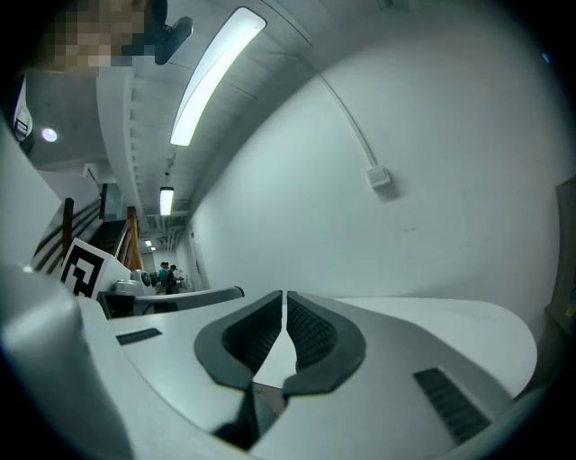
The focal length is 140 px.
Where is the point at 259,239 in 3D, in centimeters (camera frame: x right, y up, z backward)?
(-23.4, -11.3, -116.6)

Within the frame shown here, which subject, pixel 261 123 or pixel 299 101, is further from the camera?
pixel 261 123

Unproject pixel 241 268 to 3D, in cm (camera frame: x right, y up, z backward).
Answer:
(-49.6, -46.2, -143.0)

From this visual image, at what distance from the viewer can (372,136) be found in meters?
0.533

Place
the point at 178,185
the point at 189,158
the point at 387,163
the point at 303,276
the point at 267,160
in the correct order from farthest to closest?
the point at 178,185 → the point at 189,158 → the point at 267,160 → the point at 303,276 → the point at 387,163

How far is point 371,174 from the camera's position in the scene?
21.06 inches

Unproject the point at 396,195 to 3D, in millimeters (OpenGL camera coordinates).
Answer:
(495, 140, -508)

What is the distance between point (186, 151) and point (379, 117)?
2.109 metres

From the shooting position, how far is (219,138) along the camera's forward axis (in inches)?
58.83

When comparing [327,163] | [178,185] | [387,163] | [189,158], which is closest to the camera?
[387,163]

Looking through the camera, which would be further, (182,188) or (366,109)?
(182,188)

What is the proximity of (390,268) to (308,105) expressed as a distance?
108.6cm

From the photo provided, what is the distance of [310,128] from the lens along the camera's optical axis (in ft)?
2.435

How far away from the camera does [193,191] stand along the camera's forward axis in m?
2.494

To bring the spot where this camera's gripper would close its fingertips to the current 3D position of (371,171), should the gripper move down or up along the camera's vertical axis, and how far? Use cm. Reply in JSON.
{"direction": "up", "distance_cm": 30.4}

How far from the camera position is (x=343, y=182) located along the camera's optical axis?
0.665 m

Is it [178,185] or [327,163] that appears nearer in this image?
[327,163]

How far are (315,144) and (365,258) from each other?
0.706 m

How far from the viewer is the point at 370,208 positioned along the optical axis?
1.947 feet

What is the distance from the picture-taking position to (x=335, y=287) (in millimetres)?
744

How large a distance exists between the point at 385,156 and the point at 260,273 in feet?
4.091

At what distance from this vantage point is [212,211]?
72.66 inches

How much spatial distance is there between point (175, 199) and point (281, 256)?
9.412 feet

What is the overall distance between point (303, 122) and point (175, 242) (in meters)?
5.374

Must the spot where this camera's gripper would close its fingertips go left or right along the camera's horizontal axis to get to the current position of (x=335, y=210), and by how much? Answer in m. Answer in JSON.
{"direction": "right", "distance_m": 0.271}

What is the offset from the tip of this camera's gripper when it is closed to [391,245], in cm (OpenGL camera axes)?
(49.4, -3.7, -43.5)

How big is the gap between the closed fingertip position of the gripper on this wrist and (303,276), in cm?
84.6
